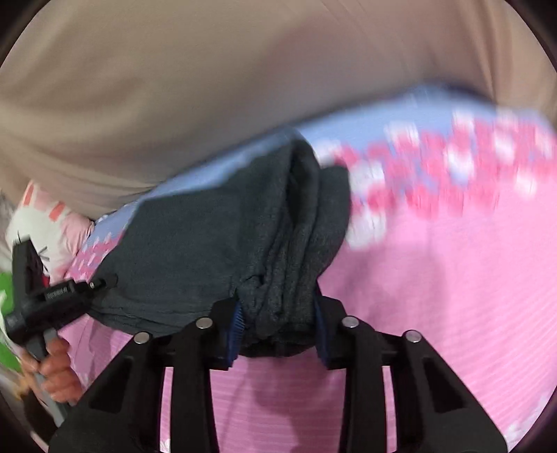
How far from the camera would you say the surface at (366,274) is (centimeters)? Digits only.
14.3

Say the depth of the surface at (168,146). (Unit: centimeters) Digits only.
28.4

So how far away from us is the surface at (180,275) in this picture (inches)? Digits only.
7.4

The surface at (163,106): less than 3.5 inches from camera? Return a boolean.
false

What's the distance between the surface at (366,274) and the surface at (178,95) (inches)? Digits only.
10.6

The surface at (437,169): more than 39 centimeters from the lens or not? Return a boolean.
false

